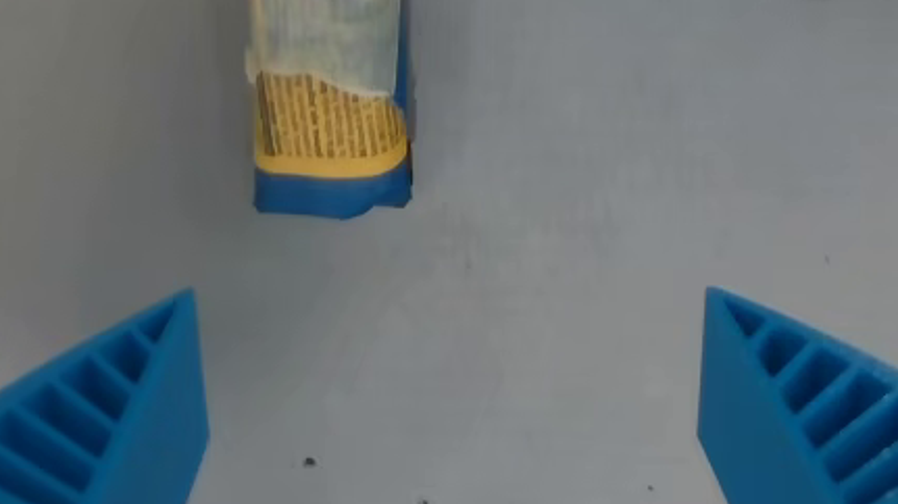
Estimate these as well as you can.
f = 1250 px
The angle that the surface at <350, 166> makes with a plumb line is 83 degrees.
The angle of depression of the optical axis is 63 degrees.
